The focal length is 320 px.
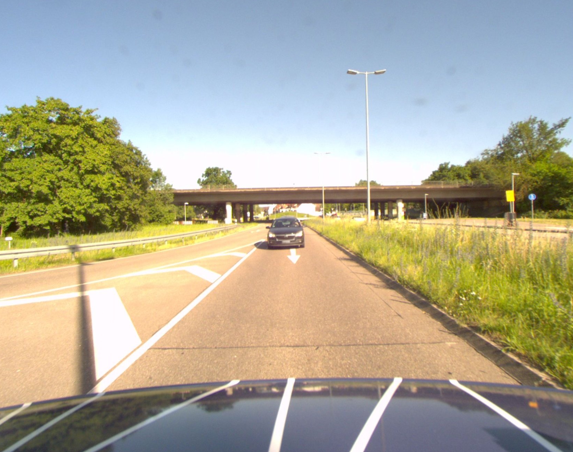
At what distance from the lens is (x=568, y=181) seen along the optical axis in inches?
1841

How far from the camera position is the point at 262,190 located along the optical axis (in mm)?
60677

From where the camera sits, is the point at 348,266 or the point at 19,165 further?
the point at 19,165

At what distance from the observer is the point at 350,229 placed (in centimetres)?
2008

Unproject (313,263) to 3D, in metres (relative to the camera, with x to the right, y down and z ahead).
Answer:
(0.90, 1.26, 10.51)

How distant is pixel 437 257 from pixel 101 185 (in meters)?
23.7

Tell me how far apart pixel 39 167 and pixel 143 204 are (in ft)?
32.1

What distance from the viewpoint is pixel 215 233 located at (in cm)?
2561

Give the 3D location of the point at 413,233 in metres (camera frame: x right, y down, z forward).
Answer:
(4.23, 0.26, 10.42)

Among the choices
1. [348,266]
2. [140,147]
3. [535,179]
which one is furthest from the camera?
[535,179]

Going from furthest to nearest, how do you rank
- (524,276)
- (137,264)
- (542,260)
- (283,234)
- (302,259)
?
(283,234) → (137,264) → (302,259) → (542,260) → (524,276)

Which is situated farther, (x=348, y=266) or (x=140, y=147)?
(x=140, y=147)

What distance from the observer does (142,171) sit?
27.7 metres

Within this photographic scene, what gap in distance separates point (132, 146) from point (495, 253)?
27.8 m

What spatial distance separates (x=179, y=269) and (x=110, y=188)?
18354mm

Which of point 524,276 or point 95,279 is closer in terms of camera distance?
point 524,276

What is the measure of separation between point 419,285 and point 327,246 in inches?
377

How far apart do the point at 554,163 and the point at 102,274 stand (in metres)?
62.1

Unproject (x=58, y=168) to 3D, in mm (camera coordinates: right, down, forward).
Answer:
(-15941, -4016, 22361)

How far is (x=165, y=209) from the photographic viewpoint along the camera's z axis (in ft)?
181

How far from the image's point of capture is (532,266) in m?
5.38

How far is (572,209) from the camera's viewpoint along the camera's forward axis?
4494 centimetres

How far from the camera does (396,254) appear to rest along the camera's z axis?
9382mm
